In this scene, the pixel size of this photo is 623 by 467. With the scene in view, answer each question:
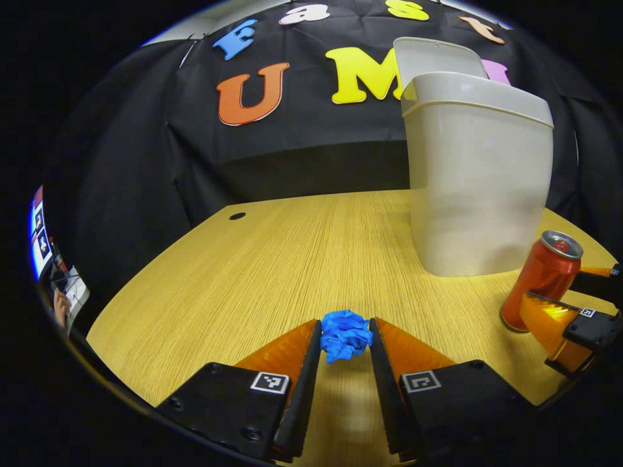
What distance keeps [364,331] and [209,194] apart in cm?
75.6

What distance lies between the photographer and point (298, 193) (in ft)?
2.086

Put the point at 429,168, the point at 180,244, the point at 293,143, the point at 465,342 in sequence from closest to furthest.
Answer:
1. the point at 465,342
2. the point at 429,168
3. the point at 180,244
4. the point at 293,143

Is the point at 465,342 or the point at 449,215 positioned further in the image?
the point at 449,215

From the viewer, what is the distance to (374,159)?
1.724 ft

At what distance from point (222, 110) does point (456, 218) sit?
76.4 cm

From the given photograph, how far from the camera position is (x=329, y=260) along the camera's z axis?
281mm

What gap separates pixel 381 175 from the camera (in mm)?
542

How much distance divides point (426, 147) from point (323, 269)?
203 mm

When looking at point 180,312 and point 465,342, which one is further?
point 180,312

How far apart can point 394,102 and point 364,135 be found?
0.522ft

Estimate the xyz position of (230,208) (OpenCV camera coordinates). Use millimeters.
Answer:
(-255, -87, 605)

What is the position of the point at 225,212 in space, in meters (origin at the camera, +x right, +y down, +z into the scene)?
(-0.258, -0.071, 0.579)

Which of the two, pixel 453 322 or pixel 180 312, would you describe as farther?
pixel 180 312

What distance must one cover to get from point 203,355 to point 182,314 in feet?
0.276

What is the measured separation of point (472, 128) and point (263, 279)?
0.992ft

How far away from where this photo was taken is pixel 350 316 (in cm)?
13.5

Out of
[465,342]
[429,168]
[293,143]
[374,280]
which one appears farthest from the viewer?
[293,143]

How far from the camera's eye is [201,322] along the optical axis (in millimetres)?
202

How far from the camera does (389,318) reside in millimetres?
173

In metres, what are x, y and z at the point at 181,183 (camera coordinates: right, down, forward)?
(-0.516, -0.215, 0.672)

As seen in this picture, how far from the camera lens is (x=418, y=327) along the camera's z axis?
0.154 metres

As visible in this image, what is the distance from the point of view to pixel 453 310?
158mm
